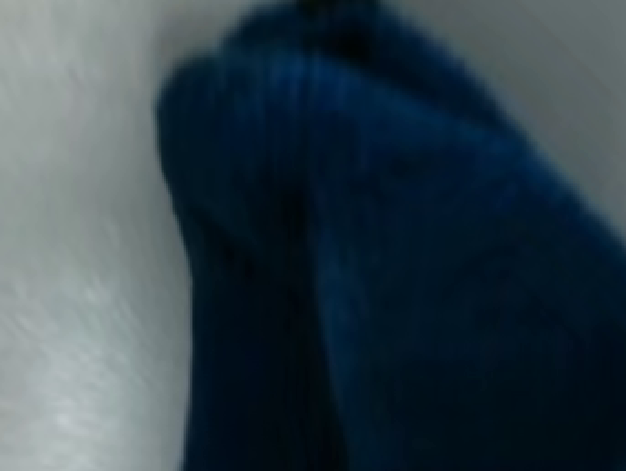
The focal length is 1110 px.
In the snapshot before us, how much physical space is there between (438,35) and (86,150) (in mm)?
52

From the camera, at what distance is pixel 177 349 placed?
17.0cm

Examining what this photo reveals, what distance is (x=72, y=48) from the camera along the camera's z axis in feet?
0.495

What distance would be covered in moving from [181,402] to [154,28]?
0.058 m

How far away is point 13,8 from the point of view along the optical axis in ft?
0.484

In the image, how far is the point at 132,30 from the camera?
0.497 ft

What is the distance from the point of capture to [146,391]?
171 millimetres

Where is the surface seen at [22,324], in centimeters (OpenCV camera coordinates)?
(-4.3, 1.3, 16.4)

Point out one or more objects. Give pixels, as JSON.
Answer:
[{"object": "rag", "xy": [424, 349]}]

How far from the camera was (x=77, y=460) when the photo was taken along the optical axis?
17.3cm

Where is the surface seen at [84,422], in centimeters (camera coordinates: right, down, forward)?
(-3.6, 2.9, 17.1)

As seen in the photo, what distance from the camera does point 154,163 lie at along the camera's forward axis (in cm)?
15.9

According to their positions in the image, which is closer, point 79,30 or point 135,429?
point 79,30

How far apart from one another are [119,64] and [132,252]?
0.028 meters

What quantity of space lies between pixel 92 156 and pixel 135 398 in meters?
0.040

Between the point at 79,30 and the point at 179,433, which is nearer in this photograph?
the point at 79,30

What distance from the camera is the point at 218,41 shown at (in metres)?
0.156
